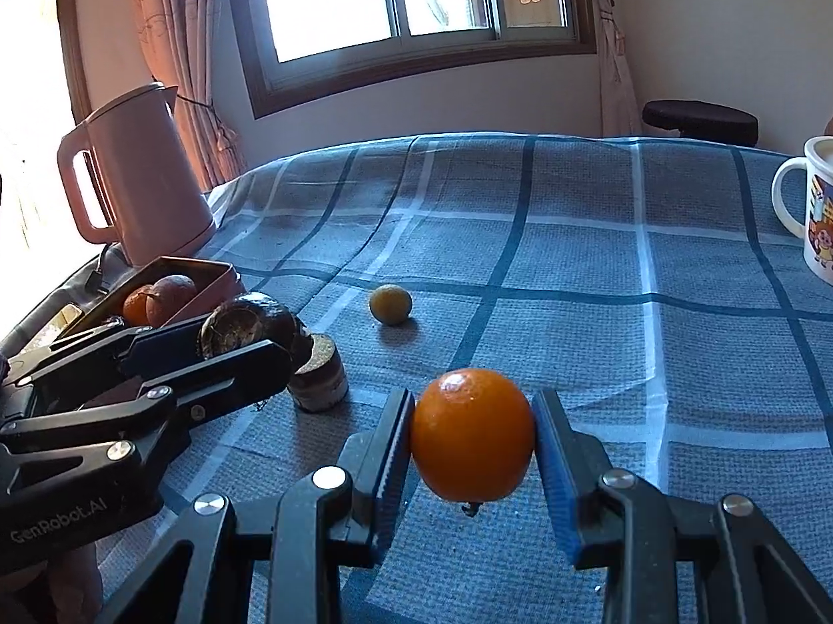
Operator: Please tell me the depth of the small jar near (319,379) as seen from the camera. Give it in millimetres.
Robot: 194 mm
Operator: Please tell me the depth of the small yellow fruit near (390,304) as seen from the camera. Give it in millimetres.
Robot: 254 mm
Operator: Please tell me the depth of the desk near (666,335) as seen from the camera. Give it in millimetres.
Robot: 210 mm
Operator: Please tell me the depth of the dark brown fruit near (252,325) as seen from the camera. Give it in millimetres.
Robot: 134 mm
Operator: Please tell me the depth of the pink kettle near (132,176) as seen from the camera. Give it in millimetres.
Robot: 357 mm
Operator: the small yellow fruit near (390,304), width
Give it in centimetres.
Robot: 2.9 cm
